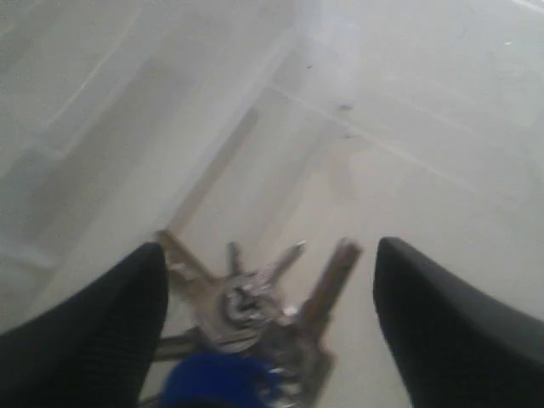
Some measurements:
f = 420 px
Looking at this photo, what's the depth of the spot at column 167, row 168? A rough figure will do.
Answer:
27 centimetres
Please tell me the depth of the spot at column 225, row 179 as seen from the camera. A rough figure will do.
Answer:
26 centimetres
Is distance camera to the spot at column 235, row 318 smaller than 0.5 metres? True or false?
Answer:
true
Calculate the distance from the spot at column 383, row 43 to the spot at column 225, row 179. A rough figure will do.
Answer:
14 centimetres
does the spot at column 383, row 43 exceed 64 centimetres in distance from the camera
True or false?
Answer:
false
